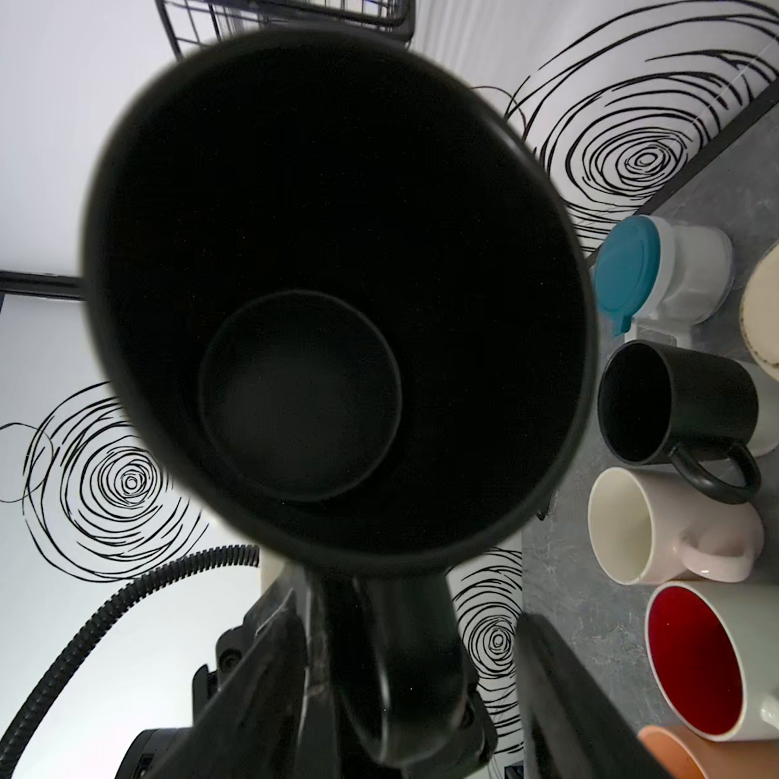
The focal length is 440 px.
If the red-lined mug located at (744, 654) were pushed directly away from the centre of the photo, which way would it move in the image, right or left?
right
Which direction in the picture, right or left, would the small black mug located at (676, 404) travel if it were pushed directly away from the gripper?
right
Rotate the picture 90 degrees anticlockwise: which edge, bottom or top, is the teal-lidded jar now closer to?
top
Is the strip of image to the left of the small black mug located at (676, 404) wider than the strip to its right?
yes
